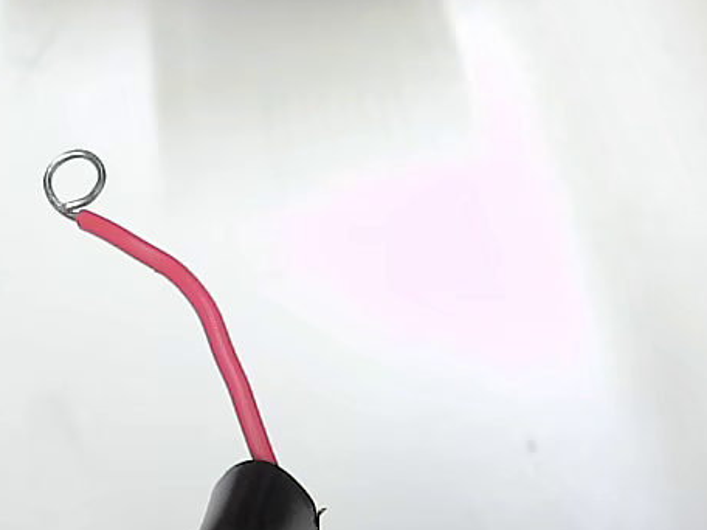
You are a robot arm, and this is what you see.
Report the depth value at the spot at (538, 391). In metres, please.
Measured from the camera, the spot at (538, 391) is 0.270 metres away.
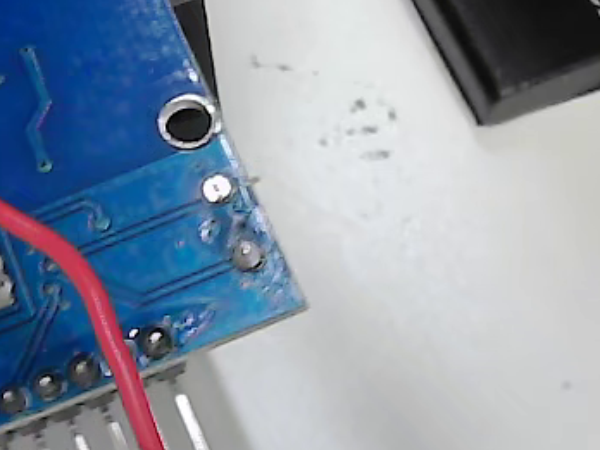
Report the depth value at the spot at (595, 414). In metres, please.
Measured from the camera, the spot at (595, 414) is 0.234 metres away.
